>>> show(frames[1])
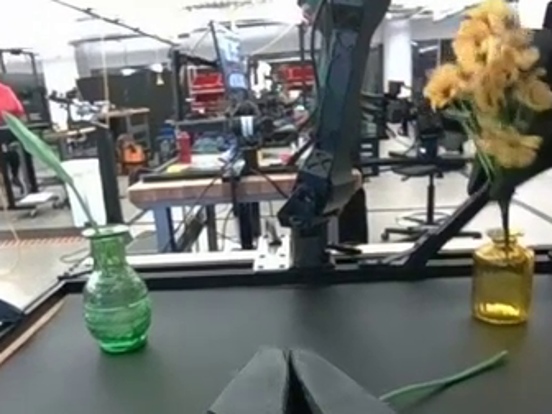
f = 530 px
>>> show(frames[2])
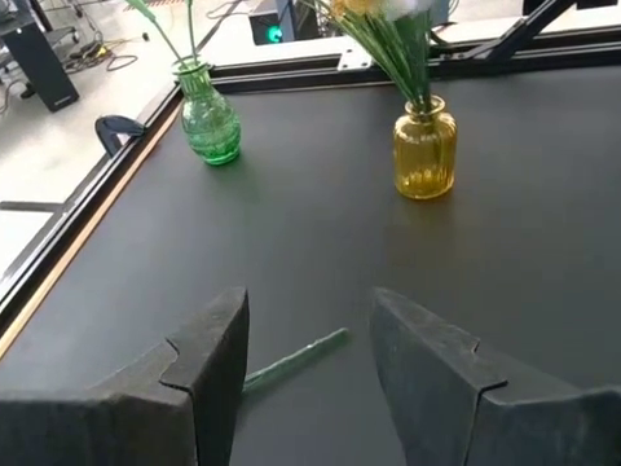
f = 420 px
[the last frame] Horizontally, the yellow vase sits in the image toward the right.
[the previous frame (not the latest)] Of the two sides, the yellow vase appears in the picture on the right.
